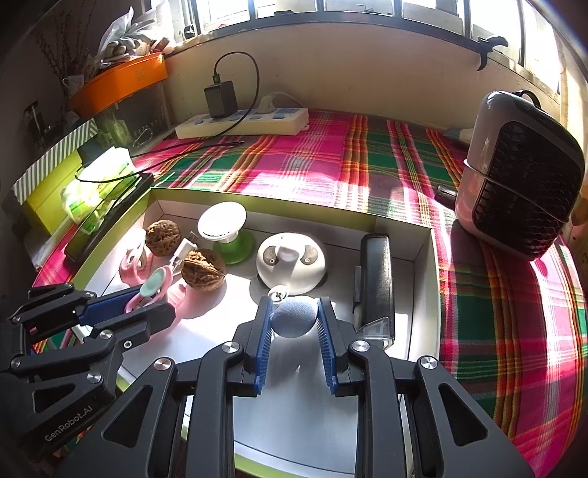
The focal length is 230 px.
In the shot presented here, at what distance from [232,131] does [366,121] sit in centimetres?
23.5

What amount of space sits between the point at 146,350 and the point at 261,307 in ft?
0.306

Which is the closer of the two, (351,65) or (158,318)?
(158,318)

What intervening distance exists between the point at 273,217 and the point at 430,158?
0.246m

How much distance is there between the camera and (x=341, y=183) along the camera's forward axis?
0.710 feet

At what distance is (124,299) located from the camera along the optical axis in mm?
110

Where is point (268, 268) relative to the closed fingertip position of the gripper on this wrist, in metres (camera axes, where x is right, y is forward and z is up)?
(-0.016, 0.008, 0.023)

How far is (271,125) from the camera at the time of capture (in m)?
0.306

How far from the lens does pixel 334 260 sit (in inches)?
6.05

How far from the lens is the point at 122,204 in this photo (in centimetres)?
21.8

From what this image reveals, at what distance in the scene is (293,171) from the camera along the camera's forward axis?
0.235 meters

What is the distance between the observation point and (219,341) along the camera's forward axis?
123 millimetres

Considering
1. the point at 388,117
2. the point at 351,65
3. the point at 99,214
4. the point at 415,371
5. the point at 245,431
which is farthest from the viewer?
the point at 388,117

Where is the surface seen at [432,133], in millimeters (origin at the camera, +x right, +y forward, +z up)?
(257, 317, 207)

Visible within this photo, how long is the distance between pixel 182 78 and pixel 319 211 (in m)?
0.532

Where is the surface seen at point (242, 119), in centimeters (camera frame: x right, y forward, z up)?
(-7.9, 31.2, 20.1)

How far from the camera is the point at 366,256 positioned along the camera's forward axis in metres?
0.123

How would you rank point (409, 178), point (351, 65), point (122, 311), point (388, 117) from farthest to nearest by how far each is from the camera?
1. point (388, 117)
2. point (351, 65)
3. point (409, 178)
4. point (122, 311)

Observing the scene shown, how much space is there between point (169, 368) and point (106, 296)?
8.2 cm

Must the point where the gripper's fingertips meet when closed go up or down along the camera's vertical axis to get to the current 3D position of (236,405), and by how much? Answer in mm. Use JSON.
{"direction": "down", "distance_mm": 49}

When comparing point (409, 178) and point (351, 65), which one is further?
point (351, 65)

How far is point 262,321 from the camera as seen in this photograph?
0.313 feet

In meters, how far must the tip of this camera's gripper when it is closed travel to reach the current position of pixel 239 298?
0.037

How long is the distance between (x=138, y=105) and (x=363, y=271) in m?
0.556

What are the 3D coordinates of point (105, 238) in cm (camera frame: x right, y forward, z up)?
(-15.9, 14.4, 0.7)

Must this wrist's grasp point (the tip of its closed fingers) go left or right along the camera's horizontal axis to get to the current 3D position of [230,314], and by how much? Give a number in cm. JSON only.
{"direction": "left", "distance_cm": 4.0}

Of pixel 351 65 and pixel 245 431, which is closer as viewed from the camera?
pixel 245 431
